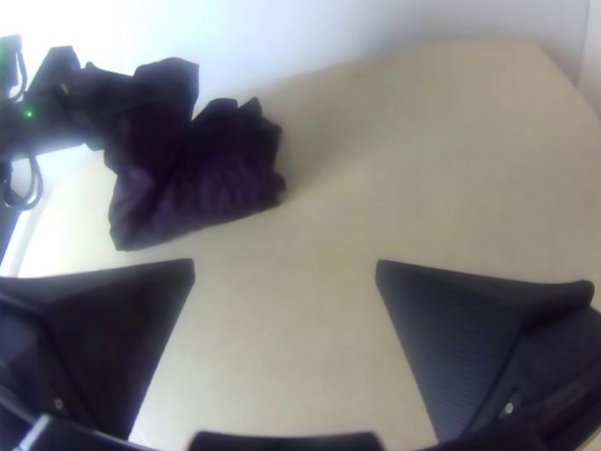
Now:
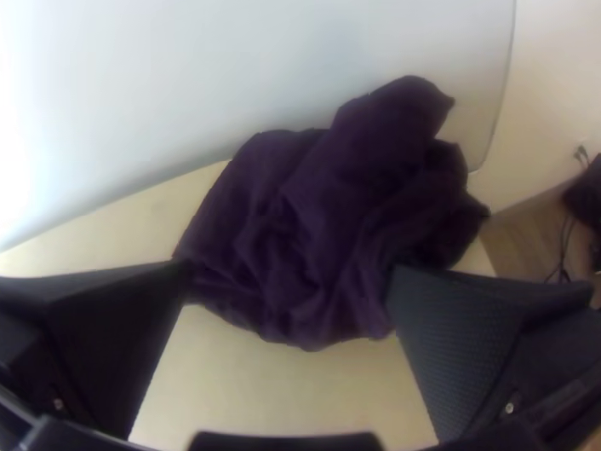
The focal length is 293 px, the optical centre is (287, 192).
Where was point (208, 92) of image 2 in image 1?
[382, 9]
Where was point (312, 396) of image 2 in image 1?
[524, 177]
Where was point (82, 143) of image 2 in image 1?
[253, 36]
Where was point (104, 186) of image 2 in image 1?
[258, 83]
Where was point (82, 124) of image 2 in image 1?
[261, 17]
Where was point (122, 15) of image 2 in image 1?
out of view
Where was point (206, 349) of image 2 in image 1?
[435, 152]
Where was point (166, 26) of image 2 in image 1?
out of view
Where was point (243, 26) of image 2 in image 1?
out of view
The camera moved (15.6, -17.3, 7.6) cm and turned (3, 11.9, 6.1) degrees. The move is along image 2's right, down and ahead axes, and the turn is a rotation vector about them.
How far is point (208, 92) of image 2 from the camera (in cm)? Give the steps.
Same point in image 1: (382, 9)
Lens distortion: too large to triangulate
Depth by eye ≈ 39.6 cm
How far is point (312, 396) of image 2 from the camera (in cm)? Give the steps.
Same point in image 1: (524, 177)
Lens distortion: too large to triangulate
Depth by eye ≈ 17.6 cm
